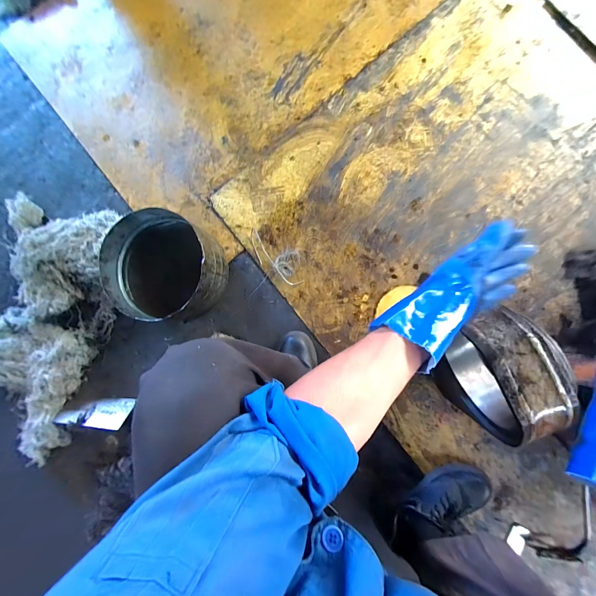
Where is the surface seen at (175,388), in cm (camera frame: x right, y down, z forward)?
(-10.8, 8.0, 24.7)

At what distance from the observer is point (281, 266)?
740mm

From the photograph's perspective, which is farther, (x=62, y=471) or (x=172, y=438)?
(x=62, y=471)

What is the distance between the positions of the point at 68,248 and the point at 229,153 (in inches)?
19.23

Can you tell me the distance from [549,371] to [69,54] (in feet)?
4.644

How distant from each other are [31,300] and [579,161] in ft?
4.732

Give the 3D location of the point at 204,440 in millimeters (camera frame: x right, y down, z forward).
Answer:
(-81, 123, 242)

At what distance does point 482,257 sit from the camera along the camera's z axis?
1.091 feet

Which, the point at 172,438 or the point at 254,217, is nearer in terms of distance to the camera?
the point at 172,438

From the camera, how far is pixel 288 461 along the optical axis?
22.9 centimetres

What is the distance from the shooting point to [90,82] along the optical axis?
830 mm

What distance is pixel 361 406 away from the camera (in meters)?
0.283

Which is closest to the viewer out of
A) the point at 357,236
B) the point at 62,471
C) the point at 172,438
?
the point at 172,438

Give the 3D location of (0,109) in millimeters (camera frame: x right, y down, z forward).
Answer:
(-858, -543, 809)

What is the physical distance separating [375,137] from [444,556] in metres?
0.942

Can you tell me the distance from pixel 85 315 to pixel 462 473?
1059 millimetres

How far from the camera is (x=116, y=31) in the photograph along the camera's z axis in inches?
33.69

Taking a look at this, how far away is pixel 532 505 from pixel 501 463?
0.113 metres

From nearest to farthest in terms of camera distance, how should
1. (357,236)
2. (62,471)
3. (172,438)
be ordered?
(172,438) → (357,236) → (62,471)

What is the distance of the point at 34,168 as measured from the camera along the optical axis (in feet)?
2.692

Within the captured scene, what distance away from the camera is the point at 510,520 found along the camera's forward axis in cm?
67.6

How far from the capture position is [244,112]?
2.630ft
